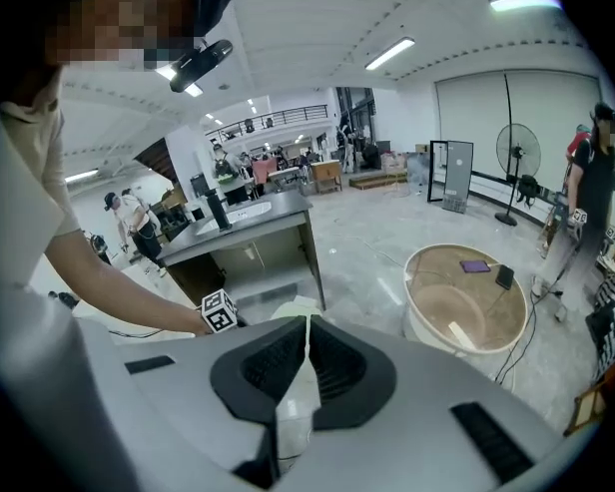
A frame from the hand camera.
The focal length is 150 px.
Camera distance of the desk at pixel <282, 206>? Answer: 2.4 feet
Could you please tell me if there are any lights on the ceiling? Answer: Yes, there are.
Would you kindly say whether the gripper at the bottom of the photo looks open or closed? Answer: It looks closed.
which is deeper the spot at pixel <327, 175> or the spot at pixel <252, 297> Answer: The spot at pixel <327, 175>
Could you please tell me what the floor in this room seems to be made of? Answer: The floor seems to be made of glossy, pale stone or tile.
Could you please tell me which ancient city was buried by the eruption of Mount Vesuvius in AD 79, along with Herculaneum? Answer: Pompeii was buried by that eruption along with Herculaneum.
